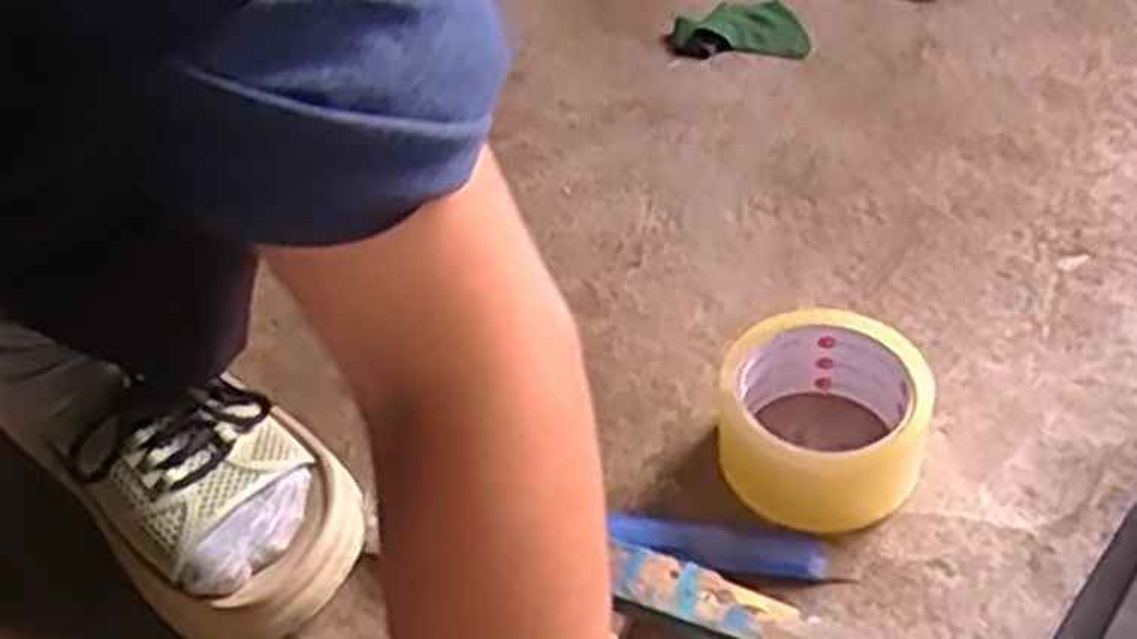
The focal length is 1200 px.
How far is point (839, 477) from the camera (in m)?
0.533
